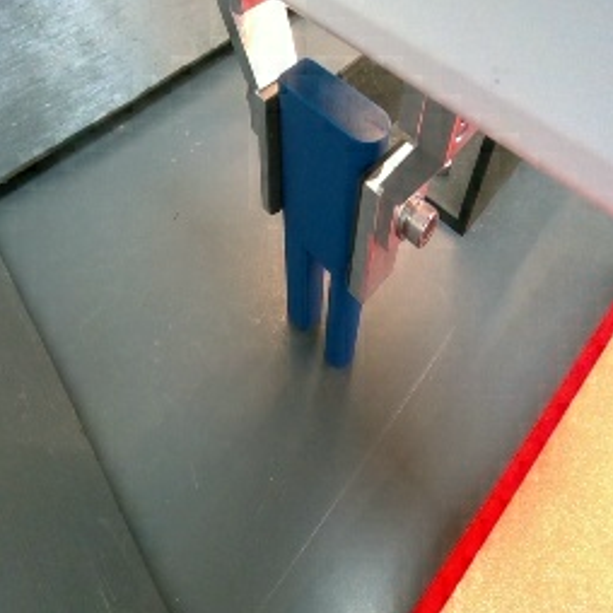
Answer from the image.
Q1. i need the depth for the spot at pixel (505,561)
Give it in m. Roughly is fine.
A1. 0.11 metres.

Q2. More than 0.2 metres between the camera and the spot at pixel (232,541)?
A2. Nope.

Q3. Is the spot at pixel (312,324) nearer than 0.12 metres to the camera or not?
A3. Nope.

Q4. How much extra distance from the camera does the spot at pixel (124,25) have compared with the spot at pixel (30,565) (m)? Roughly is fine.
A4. 0.16 metres.

